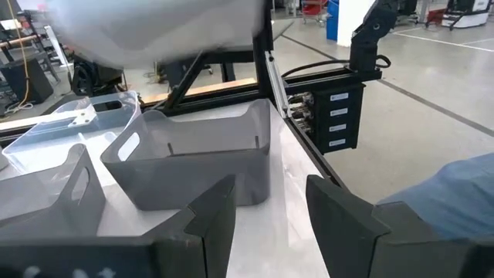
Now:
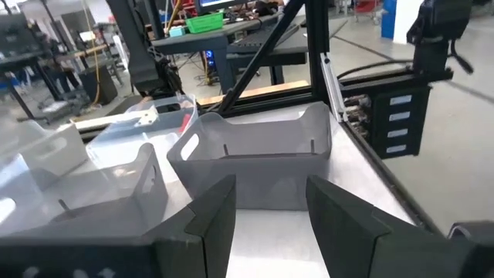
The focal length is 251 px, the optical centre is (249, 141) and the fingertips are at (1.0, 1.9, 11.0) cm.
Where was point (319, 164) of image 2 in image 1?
[260, 160]
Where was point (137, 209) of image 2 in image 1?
[66, 218]
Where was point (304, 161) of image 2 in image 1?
[245, 157]
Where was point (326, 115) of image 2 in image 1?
[267, 111]
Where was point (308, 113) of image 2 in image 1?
[252, 110]
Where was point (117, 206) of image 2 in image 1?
[39, 216]
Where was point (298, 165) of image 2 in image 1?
[240, 161]
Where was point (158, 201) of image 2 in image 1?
[94, 207]
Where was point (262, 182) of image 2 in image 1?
[205, 180]
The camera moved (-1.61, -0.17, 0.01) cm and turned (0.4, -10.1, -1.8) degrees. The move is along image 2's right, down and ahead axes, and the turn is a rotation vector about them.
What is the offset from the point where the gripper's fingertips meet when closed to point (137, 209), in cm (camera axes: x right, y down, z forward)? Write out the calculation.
Same point in image 1: (66, 218)
Lens distortion: small, but the point shifts too little to triangulate reliably
Estimated depth ≈ 27.0 cm
Right of the camera = (x − centre x) × depth ÷ focal length = (137 − 249) × 27.0 ÷ 251 = -12.0 cm
Down from the camera = (y − centre y) × depth ÷ focal length = (209 − 141) × 27.0 ÷ 251 = 7.3 cm
From the fingertips = (right, down, depth) − fingertips = (-12.0, 7.3, 27.0) − (1.0, 1.9, 11.0) = (-13.0, 5.4, 16.0) cm
Would closing now pinch that exact spot? no
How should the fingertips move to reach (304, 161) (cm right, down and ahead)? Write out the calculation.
Same point in image 1: (245, 157)
Lens distortion: small
Without the rotation = (245, 157) rotated by (-0.4, 10.1, 1.8) degrees = (289, 160)
Disparity in x = 289 − 304 = -15 px
Pixels from centre = 289 − 249 = 40 px
Depth = (focal length × move right − pixels from centre × move ahead) ÷ disparity = (251 × (-1.61) − 40 × 0.01) ÷ (-15) = (-404.11 − 0.4) ÷ (-15) = -404.51 ÷ (-15) = 27.0 cm
Right of the camera = (x − centre x) × depth ÷ focal length = (304 − 249) × 27.0 ÷ 251 = 5.9 cm
Down from the camera = (y − centre y) × depth ÷ focal length = (161 − 141) × 27.0 ÷ 251 = 2.2 cm
From the fingertips = (right, down, depth) − fingertips = (5.9, 2.2, 27.0) − (1.0, 1.9, 11.0) = (4.9, 0.3, 16.0) cm
Would closing now pinch that exact spot? no
